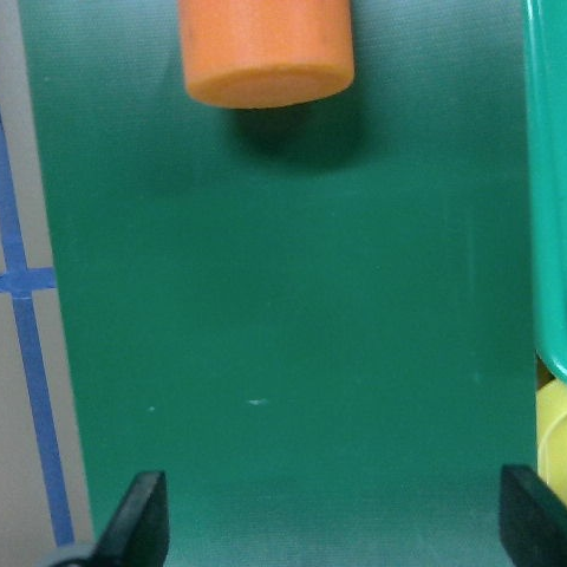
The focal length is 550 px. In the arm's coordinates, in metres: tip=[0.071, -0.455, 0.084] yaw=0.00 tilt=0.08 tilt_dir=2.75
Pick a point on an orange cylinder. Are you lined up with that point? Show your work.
Orange cylinder: pixel (254, 53)
Going straight down, the gripper lands at: (330, 458)
Error right in the picture ≈ -0.014 m
Error up in the picture ≈ 0.112 m
Picture right, in the arm's axes = (cos(yaw), sin(yaw)) = (cos(0.00), sin(0.00)) = (1.000, 0.000)
Picture up, in the arm's axes = (-sin(yaw), cos(yaw)) = (0.000, 1.000)
Move = error right * picture right + error up * picture up = -0.014 * (1.000, 0.000) + 0.112 * (0.000, 1.000) = (-0.014, 0.112) m
Target = tip + move = (0.071, -0.455) + (-0.014, 0.112) = (0.057, -0.343) m
Length of the move = sqrt((-0.014)^2 + 0.112^2) = 0.113 m
Lined up (within 0.02 m)? 0.113 >= 0.02, so no
